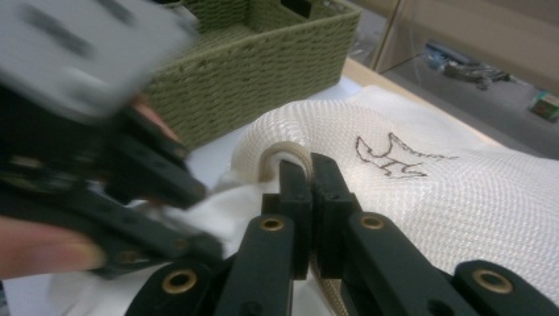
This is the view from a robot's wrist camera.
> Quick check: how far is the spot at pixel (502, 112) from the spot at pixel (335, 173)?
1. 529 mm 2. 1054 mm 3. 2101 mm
3
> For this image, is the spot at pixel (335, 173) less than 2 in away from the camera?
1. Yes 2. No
2
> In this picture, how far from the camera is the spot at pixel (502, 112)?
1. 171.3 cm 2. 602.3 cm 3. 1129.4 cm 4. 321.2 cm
1
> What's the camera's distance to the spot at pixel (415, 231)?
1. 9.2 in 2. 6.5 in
2
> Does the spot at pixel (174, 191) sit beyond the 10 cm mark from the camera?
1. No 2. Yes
2
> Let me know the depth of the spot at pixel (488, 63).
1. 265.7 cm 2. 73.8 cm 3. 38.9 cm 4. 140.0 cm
4
